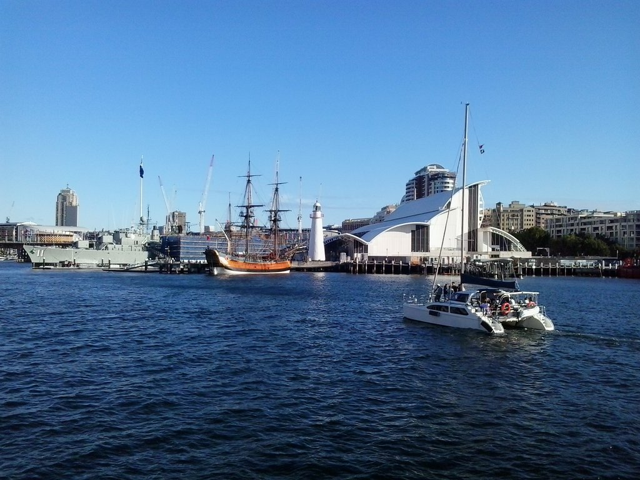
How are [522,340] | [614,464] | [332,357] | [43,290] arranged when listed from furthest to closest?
1. [43,290]
2. [522,340]
3. [332,357]
4. [614,464]

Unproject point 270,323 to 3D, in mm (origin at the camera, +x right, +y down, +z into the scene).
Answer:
(-3808, 6477, 38562)

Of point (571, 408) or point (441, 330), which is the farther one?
point (441, 330)

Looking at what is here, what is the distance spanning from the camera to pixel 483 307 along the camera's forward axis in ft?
115

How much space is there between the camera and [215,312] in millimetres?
45250

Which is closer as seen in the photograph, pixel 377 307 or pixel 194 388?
pixel 194 388

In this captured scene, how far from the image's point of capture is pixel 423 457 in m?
14.2

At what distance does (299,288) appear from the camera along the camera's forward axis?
76625 millimetres

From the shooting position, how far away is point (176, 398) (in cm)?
1900

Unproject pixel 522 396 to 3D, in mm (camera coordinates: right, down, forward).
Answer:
(8146, 6288, 19953)

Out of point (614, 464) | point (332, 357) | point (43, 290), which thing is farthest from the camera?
point (43, 290)

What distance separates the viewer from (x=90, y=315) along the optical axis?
41406 millimetres

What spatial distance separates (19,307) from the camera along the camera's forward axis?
4594cm

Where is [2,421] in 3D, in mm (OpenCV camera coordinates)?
(-10435, 5962, 16312)

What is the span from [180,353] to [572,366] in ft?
66.7

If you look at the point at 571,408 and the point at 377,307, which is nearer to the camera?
the point at 571,408

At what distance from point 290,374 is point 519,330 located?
784 inches

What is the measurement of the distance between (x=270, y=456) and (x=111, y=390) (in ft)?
29.7

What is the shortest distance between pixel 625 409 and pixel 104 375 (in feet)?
69.8

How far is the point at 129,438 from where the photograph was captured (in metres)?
15.1

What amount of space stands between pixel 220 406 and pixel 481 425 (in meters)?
9.14

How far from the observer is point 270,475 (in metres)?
12.9

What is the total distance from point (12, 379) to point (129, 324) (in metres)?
15.8
